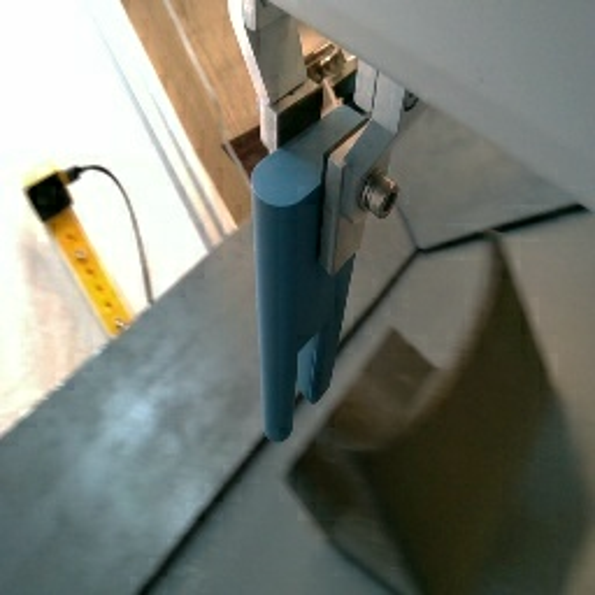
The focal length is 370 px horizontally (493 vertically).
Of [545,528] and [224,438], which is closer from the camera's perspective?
[545,528]

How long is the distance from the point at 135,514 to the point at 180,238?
0.33 m

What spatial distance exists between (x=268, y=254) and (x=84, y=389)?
1.151 ft

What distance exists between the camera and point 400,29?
0.227 feet

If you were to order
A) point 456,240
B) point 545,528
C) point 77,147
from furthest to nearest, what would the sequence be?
point 77,147 > point 456,240 > point 545,528

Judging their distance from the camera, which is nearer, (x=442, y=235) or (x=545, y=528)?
(x=545, y=528)

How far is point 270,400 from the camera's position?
0.635ft

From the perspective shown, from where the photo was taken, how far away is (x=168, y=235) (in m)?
0.56

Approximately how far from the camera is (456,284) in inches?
13.76

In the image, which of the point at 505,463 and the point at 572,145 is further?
the point at 505,463

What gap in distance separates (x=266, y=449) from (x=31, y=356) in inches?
12.77

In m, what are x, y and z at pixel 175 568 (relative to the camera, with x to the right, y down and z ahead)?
(-0.097, 0.169, 0.303)

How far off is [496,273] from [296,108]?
12.3 cm

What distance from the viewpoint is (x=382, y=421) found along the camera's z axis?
0.24 meters

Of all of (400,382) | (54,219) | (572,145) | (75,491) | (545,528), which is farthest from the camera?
(54,219)

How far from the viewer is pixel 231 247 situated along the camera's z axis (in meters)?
0.49

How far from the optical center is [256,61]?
0.368ft

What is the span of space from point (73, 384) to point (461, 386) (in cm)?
39.4

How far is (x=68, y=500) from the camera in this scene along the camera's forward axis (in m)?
0.33

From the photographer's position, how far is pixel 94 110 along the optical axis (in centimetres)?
52.2

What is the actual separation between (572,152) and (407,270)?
41.0cm

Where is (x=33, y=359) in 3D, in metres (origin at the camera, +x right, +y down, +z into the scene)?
(-0.325, 0.056, 0.456)

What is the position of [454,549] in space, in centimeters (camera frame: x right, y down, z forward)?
(6.9, 7.9, 15.2)
